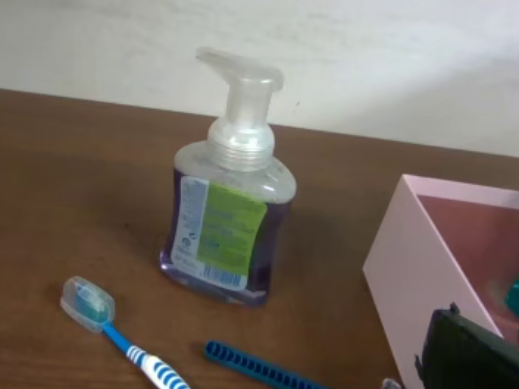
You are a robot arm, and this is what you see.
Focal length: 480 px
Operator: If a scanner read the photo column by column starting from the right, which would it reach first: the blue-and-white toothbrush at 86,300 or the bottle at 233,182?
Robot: the bottle
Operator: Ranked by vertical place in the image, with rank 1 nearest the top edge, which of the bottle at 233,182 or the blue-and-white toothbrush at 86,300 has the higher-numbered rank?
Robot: the blue-and-white toothbrush
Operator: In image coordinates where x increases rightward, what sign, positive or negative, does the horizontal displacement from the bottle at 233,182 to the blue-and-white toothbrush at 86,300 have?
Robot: negative
